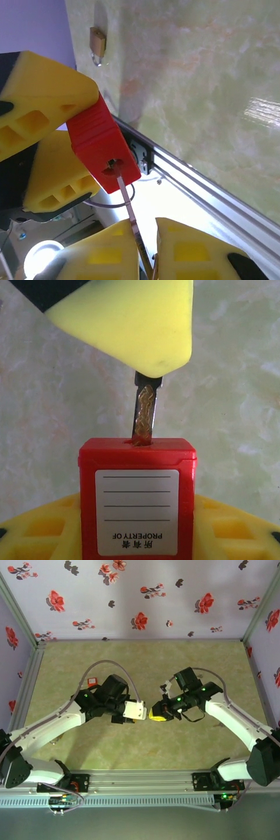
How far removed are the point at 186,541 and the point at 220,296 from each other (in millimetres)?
276

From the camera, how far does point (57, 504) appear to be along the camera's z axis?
77 millimetres

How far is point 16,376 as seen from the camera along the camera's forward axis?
1.197 feet

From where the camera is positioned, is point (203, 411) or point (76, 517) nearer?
point (76, 517)

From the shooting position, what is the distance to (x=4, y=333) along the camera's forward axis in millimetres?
386

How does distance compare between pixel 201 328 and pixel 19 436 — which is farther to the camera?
pixel 19 436

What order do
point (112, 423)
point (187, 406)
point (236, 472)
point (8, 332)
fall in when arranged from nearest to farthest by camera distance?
point (236, 472)
point (187, 406)
point (112, 423)
point (8, 332)

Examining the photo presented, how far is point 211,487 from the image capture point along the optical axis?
9.67 inches

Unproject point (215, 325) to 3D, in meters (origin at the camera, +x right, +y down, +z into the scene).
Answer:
(0.087, -0.108, 0.264)

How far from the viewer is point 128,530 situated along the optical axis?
7.4cm

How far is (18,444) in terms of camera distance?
0.35 m

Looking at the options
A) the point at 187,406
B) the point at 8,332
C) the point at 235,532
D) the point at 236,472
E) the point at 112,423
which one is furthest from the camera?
the point at 8,332

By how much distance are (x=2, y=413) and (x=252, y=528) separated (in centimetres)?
39.9

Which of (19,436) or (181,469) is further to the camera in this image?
(19,436)

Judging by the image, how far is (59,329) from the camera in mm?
346

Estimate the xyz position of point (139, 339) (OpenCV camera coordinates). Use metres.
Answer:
(0.000, -0.021, 0.061)

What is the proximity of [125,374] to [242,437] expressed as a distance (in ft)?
0.52

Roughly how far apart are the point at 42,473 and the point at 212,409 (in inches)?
9.74

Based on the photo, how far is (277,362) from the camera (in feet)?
0.78

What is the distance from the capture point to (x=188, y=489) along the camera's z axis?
73mm

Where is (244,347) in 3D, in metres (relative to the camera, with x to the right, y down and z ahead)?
(0.113, -0.078, 0.251)

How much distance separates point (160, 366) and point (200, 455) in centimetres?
19.8

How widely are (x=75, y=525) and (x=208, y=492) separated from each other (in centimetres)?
20.8
